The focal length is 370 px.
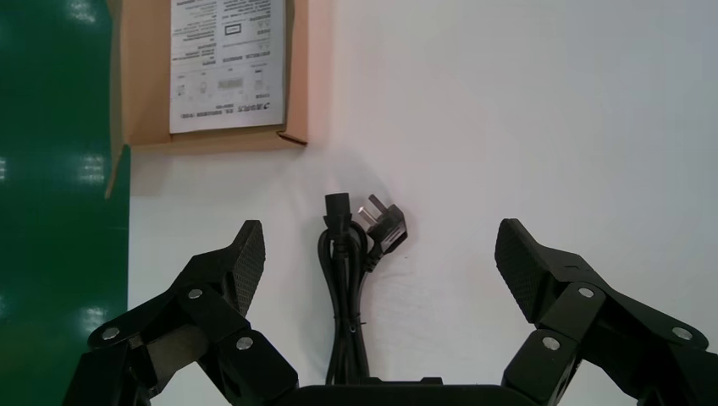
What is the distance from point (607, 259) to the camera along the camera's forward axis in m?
0.29

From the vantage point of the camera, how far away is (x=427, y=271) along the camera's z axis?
33.3 cm

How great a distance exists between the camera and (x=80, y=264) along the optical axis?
465 millimetres

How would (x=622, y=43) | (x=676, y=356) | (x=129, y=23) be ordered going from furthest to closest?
(x=129, y=23) > (x=622, y=43) > (x=676, y=356)

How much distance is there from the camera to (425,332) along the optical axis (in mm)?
334

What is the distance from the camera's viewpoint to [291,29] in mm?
355

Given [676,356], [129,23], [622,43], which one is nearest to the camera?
[676,356]

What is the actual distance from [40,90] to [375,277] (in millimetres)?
509

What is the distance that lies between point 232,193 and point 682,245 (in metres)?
0.40

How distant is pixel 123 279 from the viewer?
44.6 cm

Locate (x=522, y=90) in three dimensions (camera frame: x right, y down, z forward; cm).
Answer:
(13.7, -9.8, 30.7)

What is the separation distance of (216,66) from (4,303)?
18.02 inches

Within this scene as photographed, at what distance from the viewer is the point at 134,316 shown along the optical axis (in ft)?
0.32

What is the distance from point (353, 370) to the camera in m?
0.33

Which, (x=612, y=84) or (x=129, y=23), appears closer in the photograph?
(x=612, y=84)

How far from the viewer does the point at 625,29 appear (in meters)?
0.28

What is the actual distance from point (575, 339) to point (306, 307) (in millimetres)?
310

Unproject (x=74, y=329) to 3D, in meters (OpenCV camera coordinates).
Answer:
(-0.368, 0.158, 0.471)

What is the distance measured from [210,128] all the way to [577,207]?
14.17 inches

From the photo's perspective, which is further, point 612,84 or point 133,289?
point 133,289

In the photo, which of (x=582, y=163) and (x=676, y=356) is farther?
(x=582, y=163)

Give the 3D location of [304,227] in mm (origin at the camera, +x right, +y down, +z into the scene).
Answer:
(-55, 19, 367)

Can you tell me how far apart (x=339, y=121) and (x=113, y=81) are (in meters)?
0.25
